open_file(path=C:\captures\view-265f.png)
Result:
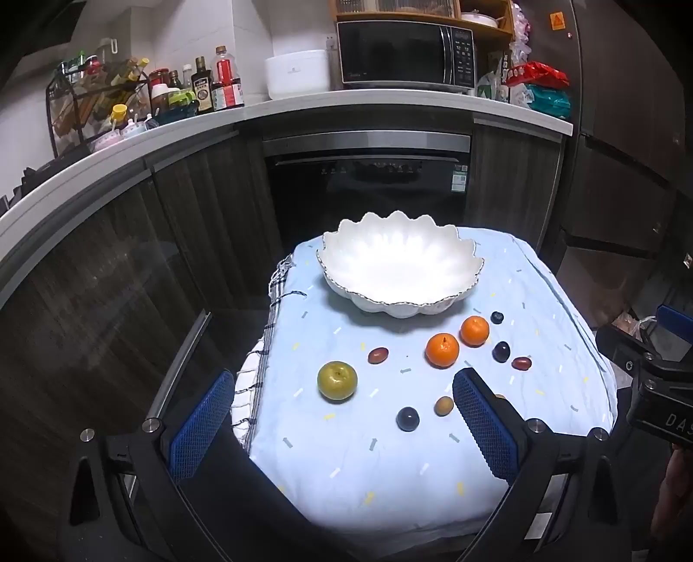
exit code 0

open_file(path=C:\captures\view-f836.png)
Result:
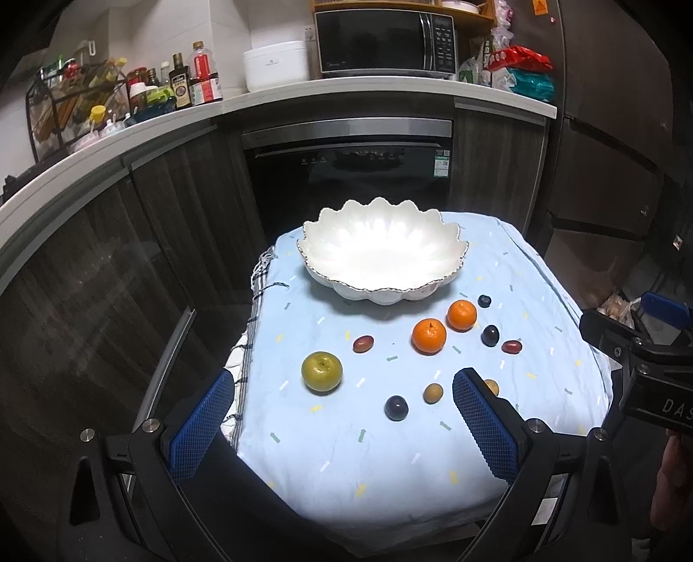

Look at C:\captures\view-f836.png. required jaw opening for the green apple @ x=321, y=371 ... 47mm
